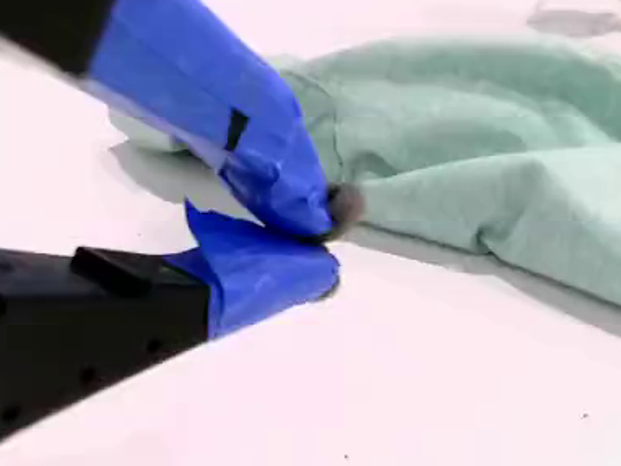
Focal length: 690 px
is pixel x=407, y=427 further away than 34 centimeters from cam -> No
